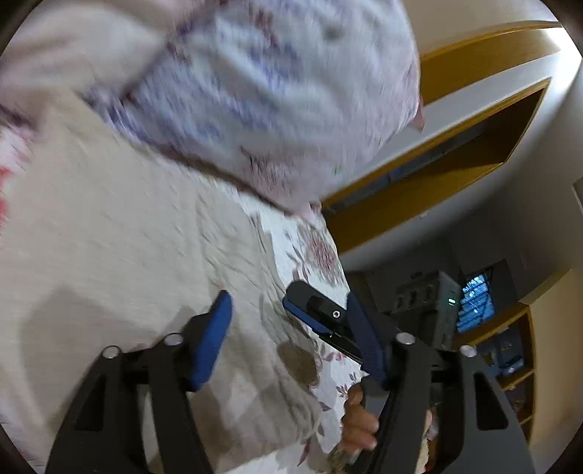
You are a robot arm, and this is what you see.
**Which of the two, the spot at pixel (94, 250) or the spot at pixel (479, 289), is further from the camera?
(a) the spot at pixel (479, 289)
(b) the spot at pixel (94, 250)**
(a) the spot at pixel (479, 289)

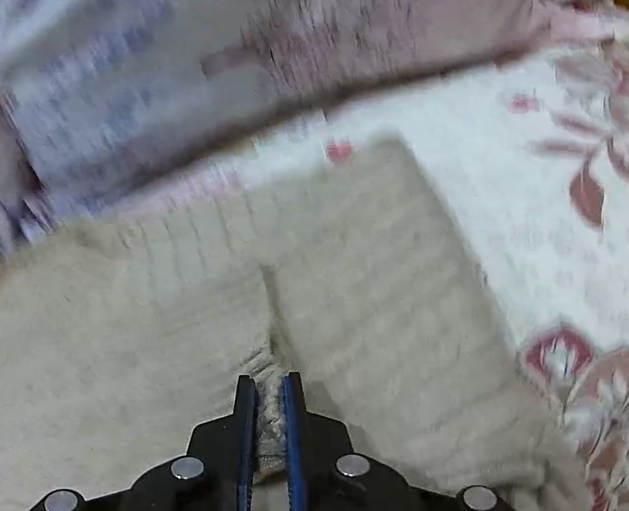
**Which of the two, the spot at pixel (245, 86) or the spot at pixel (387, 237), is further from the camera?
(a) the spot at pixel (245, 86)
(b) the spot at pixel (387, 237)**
(a) the spot at pixel (245, 86)

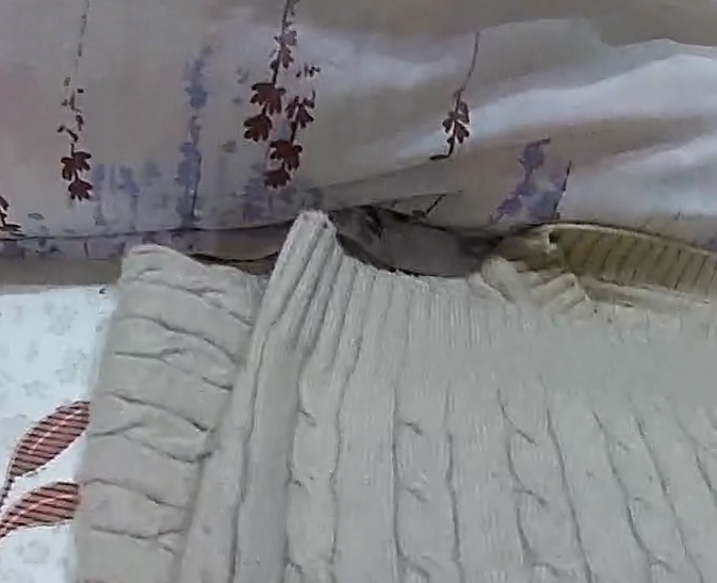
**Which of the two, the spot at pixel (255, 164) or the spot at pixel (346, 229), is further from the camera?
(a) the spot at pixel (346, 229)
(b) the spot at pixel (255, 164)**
(a) the spot at pixel (346, 229)

